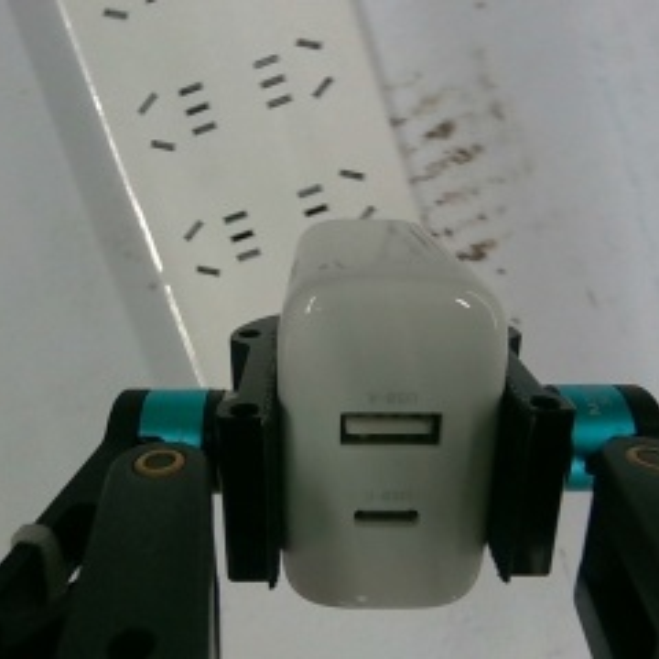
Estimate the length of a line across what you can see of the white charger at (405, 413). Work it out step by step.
True size ≈ 3.0 cm
Edges: (284, 413), (495, 413)
Size in pixels = 495 − 284 = 211 px
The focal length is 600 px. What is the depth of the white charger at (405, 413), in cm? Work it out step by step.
Distance = focal length × true size / size in pixels = 600 × 3.0 / 211 = 8.5 cm
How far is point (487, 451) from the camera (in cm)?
8.6
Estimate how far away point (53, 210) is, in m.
0.218
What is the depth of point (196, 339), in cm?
19.6
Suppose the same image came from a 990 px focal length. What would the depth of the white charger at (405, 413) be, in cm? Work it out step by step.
Distance = focal length × true size / size in pixels = 990 × 3.0 / 211 = 14.1 cm
